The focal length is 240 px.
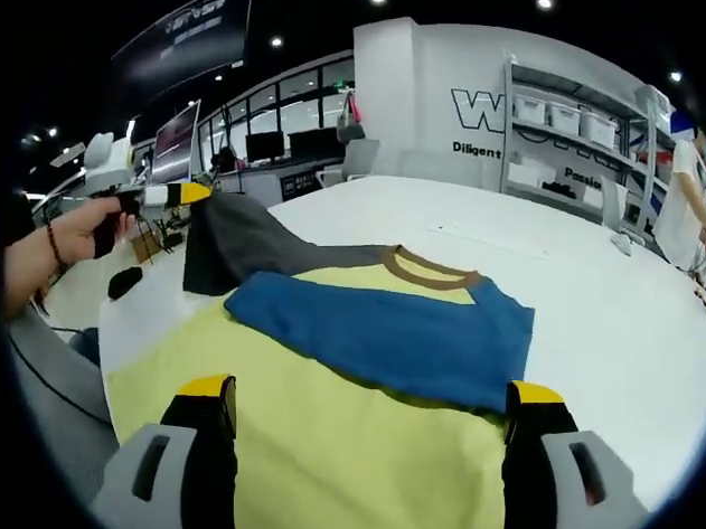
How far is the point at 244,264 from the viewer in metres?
0.294

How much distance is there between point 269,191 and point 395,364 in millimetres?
2226

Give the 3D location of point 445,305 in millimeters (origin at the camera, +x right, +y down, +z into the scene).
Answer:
(100, 44, 239)

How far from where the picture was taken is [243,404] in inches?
5.84

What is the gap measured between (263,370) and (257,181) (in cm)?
230.1

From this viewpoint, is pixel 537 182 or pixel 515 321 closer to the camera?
pixel 515 321

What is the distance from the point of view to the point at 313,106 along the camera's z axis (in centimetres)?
325.4

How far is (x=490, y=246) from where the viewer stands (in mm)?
372

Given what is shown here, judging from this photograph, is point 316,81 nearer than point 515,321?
No

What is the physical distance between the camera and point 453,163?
97.1 cm

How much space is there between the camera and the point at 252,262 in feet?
0.983

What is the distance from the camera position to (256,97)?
3643mm

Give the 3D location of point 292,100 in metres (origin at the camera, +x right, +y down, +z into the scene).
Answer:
(-1.112, -2.931, 3.366)

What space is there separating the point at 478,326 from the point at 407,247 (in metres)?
0.192

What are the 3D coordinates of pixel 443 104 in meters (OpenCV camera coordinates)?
(0.947, -1.759, 2.000)

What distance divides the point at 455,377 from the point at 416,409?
0.135ft

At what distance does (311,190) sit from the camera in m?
2.305

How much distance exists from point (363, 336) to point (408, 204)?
0.479 meters

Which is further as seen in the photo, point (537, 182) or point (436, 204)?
point (537, 182)

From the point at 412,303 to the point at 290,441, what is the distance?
0.592ft

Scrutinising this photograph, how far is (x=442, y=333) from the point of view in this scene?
0.203 m

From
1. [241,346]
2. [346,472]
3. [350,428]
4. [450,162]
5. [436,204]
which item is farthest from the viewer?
[450,162]

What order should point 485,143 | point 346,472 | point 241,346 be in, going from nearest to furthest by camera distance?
point 346,472 → point 241,346 → point 485,143
